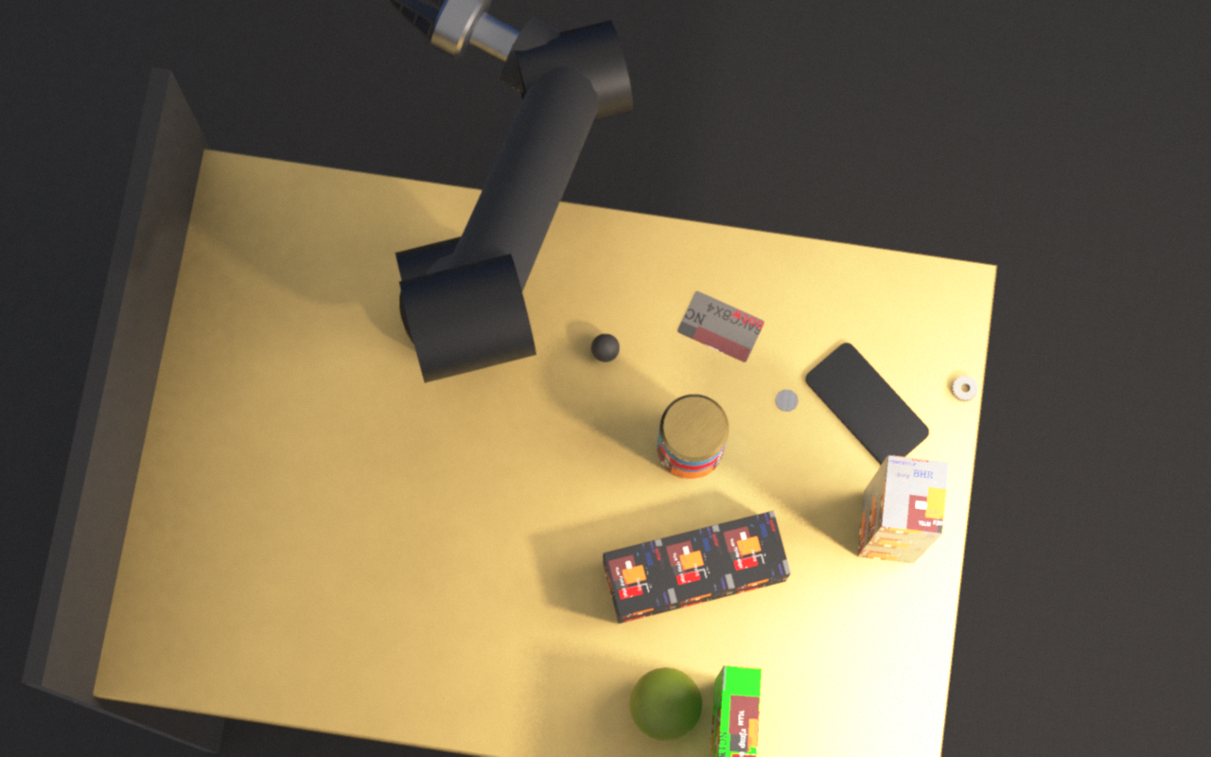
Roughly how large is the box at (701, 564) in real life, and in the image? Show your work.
True size ~ 19.2 cm
Endpoints: (609, 588), (782, 545)
Size in the image = sqrt((782 - 609)**2 + (588 - 545)**2) = 178 px
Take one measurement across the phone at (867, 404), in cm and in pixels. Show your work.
True size ~ 6.9 cm
Endpoints: (844, 426), (889, 385)
Size in the image = sqrt((889 - 844)**2 + (426 - 385)**2) = 61 px
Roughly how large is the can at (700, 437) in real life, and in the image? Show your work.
True size ~ 7.2 cm
Endpoints: (658, 431), (725, 442)
Size in the image = sqrt((725 - 658)**2 + (442 - 431)**2) = 68 px
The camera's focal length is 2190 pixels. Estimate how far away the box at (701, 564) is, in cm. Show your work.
Distance from the camera = focal length * true size / size in the image = 2190 * 19.2 / 178 = 236.2 cm
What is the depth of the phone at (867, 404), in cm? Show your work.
Distance from the camera = focal length * true size / size in the image = 2190 * 6.9 / 61 = 247.7 cm
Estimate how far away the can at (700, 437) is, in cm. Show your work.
Distance from the camera = focal length * true size / size in the image = 2190 * 7.2 / 68 = 231.9 cm
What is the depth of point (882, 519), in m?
2.214
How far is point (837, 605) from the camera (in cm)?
239.7
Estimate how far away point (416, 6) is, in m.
2.444
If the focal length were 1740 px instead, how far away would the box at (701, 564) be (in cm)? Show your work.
Distance from the camera = focal length * true size / size in the image = 1740 * 19.2 / 178 = 187.7 cm
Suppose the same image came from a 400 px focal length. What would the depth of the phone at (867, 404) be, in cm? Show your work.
Distance from the camera = focal length * true size / size in the image = 400 * 6.9 / 61 = 45.2 cm
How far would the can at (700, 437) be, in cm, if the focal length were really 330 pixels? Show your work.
Distance from the camera = focal length * true size / size in the image = 330 * 7.2 / 68 = 34.9 cm
